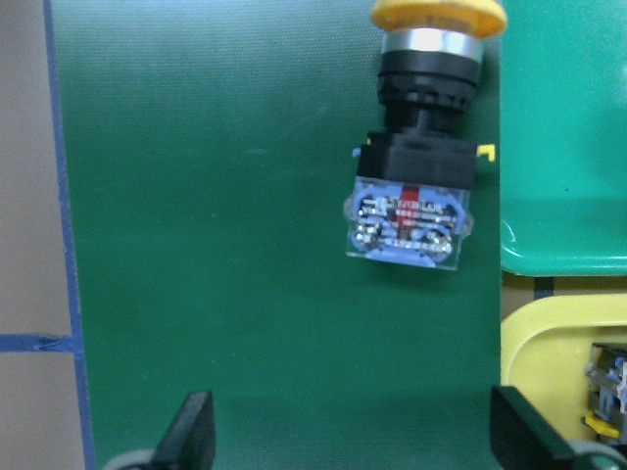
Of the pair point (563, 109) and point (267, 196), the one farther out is point (563, 109).
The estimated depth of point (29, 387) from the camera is 0.241m.
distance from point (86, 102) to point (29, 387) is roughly 0.169m
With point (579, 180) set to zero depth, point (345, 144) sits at -0.064m.
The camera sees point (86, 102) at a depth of 0.157m.
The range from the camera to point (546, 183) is 0.221m.
